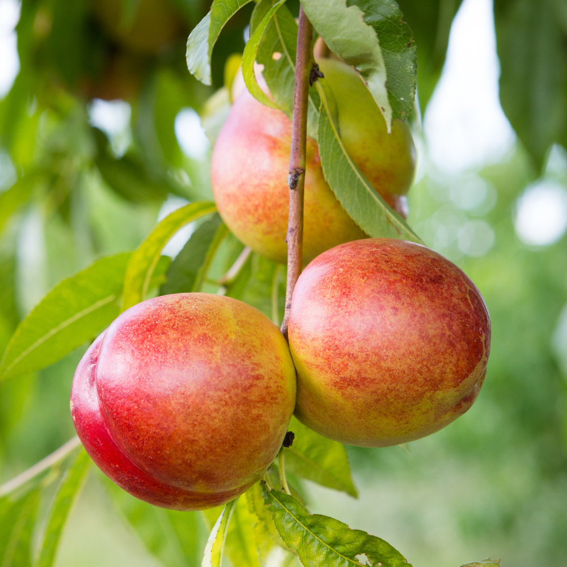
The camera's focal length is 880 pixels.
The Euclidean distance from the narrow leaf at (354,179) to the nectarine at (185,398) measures 10.5 cm.
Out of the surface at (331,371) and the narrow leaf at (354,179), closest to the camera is the surface at (331,371).
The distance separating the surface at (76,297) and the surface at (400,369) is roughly 17.0 cm.
